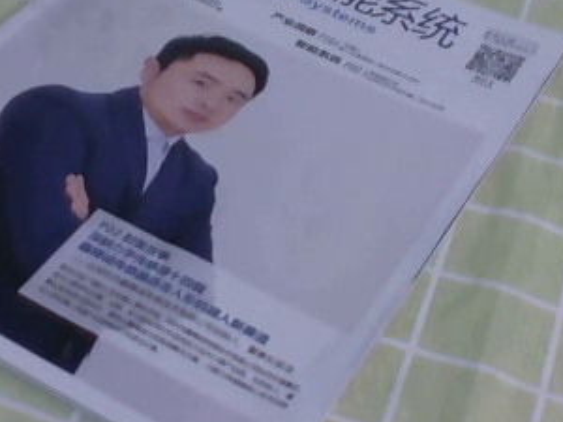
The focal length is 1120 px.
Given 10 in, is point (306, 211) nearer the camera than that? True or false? False.
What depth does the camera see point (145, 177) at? About 45 cm.
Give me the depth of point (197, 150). About 46 cm.
